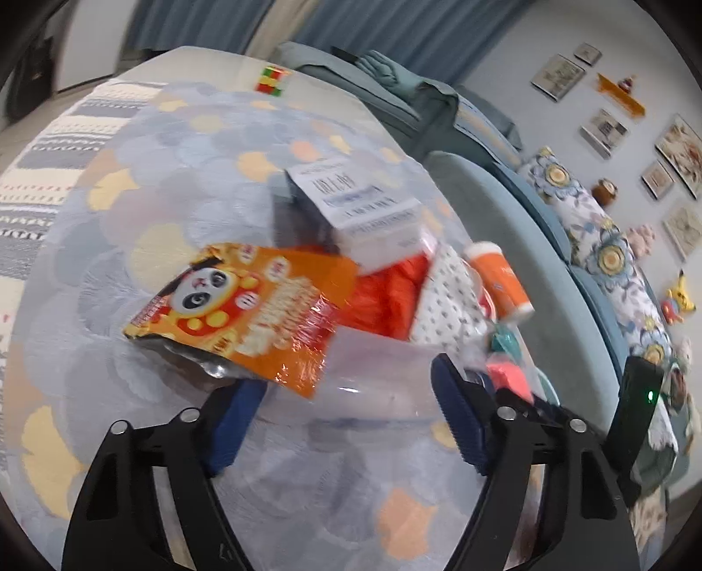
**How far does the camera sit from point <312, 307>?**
I'd estimate 10.8 cm.

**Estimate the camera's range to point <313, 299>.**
It's roughly 11.1 cm from the lens.

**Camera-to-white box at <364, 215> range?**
I'd say 13.9 cm.

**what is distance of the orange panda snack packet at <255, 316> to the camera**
Its depth is about 10.5 cm.

